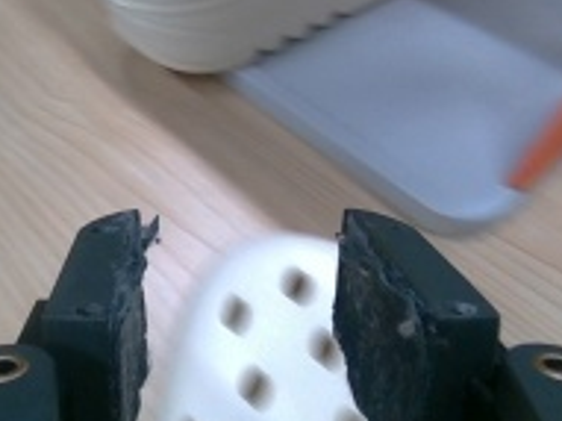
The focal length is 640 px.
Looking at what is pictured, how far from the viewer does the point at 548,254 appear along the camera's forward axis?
0.261 meters

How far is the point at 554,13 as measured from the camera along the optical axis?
33.3 centimetres

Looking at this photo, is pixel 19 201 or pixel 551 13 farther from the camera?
pixel 551 13

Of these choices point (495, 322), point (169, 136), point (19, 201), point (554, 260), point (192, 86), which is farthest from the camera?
point (192, 86)

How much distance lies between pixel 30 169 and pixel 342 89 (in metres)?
0.152

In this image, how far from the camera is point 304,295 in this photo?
17.7 cm

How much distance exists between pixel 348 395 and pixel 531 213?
5.75 inches

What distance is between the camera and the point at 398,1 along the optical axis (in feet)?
1.131

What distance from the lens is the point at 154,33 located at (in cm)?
29.0

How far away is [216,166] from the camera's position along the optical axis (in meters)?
0.291

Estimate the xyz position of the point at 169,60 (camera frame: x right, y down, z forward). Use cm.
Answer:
(-5.3, -7.1, 30.0)

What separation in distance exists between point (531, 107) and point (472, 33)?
5.5cm

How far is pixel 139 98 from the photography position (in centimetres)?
32.1

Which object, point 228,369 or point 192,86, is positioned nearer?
point 228,369

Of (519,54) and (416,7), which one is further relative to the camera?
(416,7)

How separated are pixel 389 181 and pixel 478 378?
0.649 ft

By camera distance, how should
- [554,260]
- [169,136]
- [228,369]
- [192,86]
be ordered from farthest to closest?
[192,86] > [169,136] > [554,260] > [228,369]

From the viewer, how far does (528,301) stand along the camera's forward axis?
248 mm

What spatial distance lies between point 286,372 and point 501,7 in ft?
0.819

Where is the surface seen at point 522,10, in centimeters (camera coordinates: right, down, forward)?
(11.7, -9.8, 33.6)

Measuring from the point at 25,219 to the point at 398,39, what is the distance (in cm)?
19.8

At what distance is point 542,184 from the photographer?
282 millimetres

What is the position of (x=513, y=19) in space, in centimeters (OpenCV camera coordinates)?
(11.1, -9.3, 33.2)
